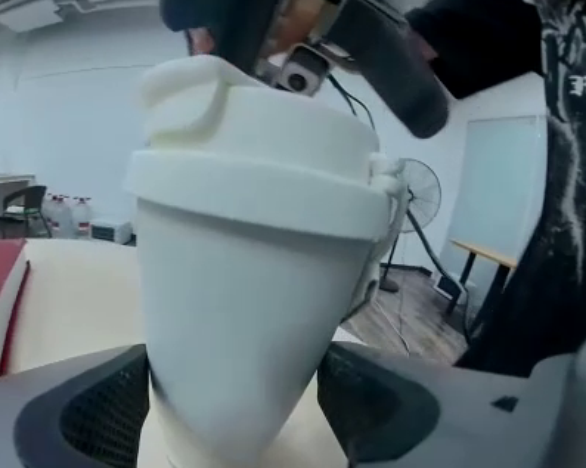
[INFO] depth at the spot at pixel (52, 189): 1.81 meters
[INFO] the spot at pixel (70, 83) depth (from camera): 1.60 meters
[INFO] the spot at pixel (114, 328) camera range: 0.19 meters
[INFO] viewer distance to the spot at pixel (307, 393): 0.19 meters
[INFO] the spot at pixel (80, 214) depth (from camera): 1.81 meters
